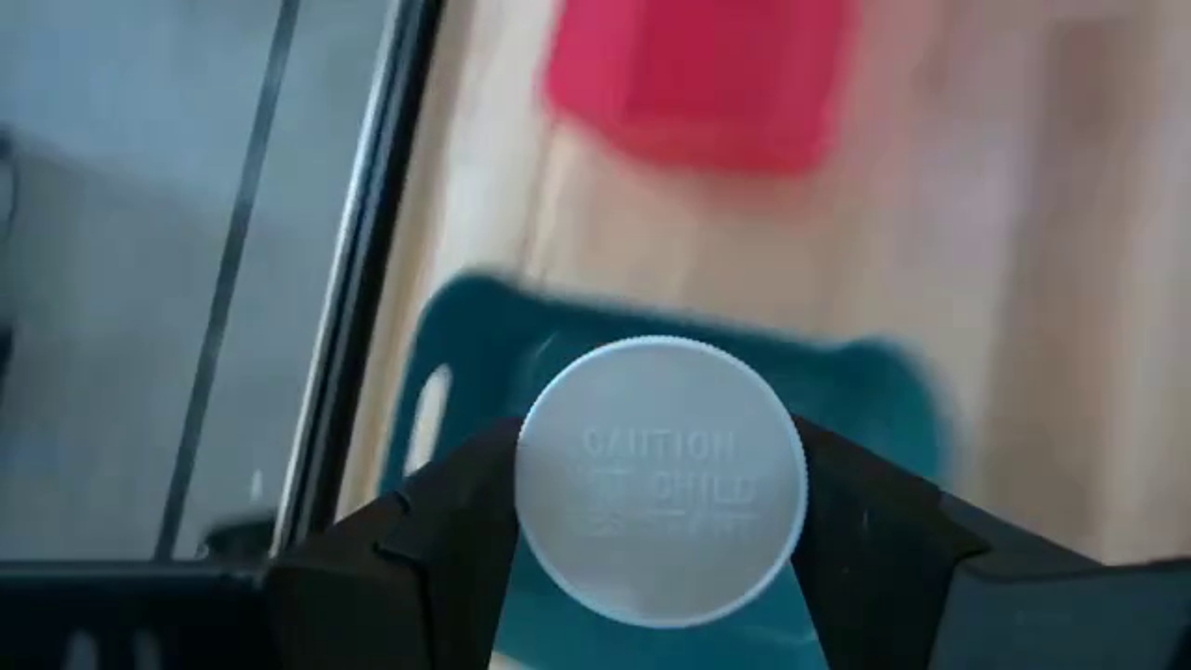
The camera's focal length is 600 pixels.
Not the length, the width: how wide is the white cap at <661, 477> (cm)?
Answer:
4.4 cm
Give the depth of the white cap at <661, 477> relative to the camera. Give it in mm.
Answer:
91 mm
